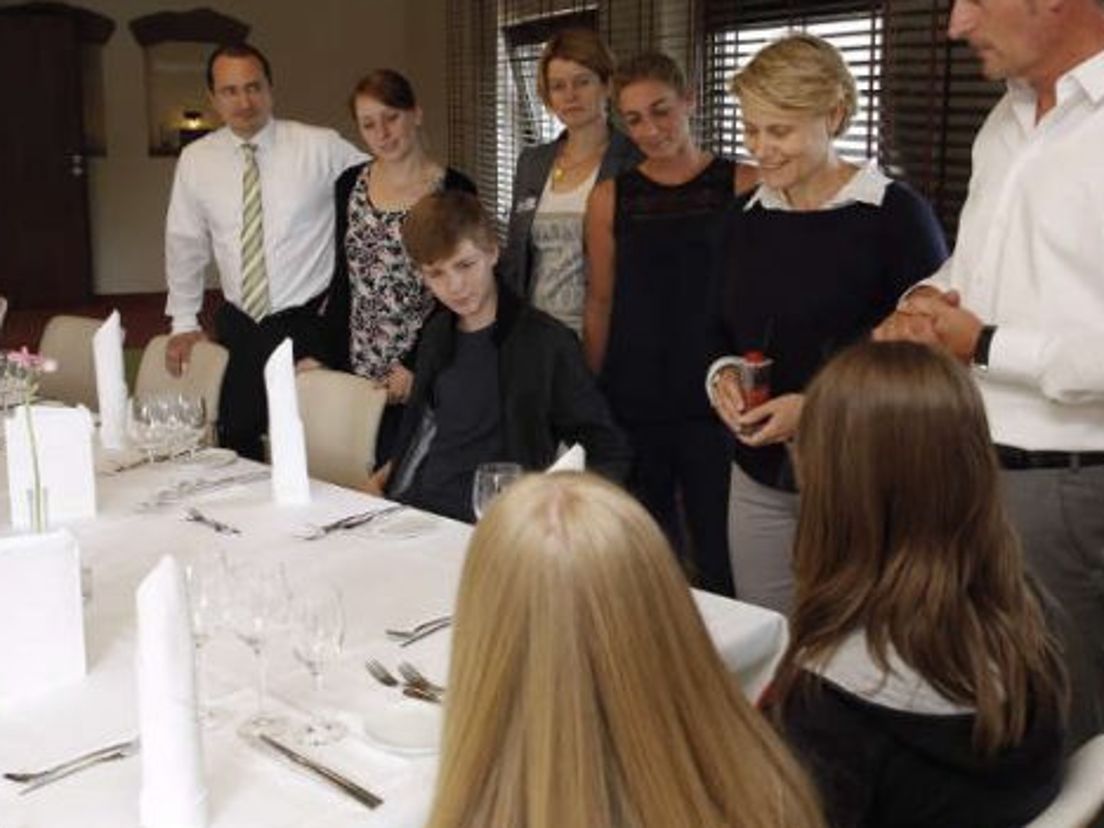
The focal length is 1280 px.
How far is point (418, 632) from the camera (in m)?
1.767
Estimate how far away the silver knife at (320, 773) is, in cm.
136.1
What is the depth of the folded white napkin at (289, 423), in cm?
240.0
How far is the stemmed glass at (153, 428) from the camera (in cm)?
254.9
